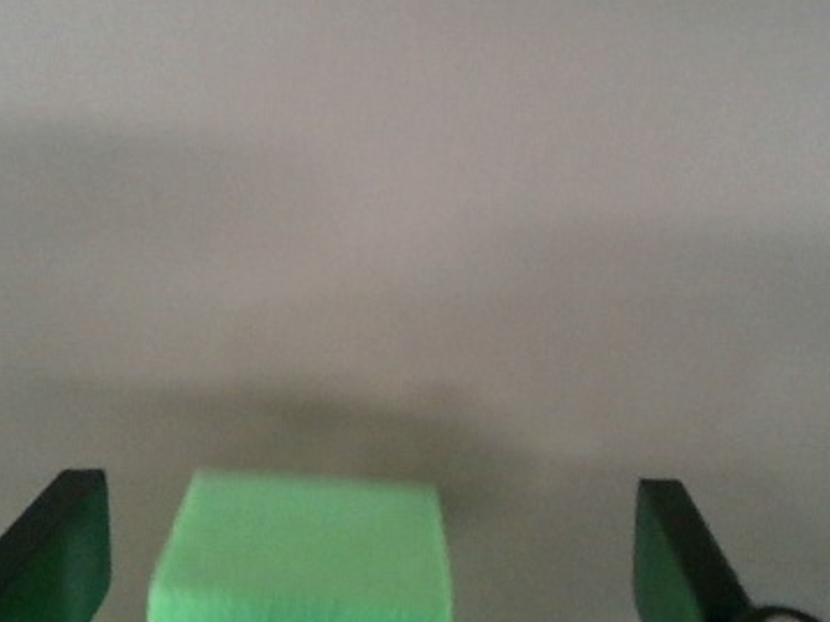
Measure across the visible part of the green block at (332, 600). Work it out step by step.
True size ≈ 5.2 cm
Opposite edges: (149, 600), (451, 600)
Apparent size = 451 - 149 = 302 px
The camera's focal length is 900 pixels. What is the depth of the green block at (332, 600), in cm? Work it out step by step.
Distance = focal length · true size / apparent size = 900 · 5.2 / 302 = 15.5 cm
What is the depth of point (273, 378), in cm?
22.2
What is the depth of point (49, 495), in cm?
13.6
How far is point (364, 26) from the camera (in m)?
0.206
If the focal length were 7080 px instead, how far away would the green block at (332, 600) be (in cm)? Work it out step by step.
Distance = focal length · true size / apparent size = 7080 · 5.2 / 302 = 121.9 cm
